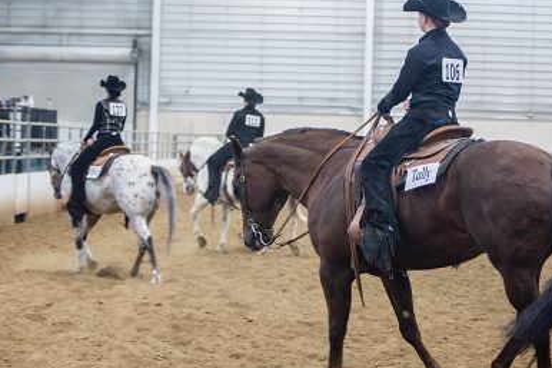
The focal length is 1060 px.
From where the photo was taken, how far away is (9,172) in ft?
58.7

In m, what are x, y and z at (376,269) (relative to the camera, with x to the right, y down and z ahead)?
(0.60, 0.51, 6.35)

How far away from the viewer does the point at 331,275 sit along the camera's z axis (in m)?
6.36

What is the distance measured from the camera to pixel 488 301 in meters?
9.94

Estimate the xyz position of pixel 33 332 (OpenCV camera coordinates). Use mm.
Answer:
(-1749, 1073, 7659)

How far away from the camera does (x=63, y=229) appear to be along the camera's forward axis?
625 inches

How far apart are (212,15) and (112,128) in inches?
818

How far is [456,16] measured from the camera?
20.8 ft

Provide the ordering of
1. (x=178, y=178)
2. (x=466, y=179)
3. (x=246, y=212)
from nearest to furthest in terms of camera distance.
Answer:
(x=466, y=179)
(x=246, y=212)
(x=178, y=178)

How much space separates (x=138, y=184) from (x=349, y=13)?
842 inches

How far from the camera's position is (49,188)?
1894 cm

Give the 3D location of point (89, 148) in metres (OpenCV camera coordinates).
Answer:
(-1.97, -0.38, 11.22)

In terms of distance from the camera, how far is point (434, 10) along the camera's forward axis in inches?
244

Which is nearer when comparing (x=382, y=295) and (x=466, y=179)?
(x=466, y=179)

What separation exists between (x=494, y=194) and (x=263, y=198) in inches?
79.8

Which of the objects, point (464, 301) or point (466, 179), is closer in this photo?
point (466, 179)

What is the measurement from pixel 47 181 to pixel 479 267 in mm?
8935

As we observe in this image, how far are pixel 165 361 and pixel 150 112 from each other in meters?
25.0

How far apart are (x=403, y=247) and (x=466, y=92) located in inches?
1036

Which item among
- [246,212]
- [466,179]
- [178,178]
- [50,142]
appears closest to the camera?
[466,179]

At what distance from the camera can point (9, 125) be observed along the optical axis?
61.8 feet

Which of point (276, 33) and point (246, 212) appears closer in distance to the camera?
point (246, 212)

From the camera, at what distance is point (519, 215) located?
18.1ft
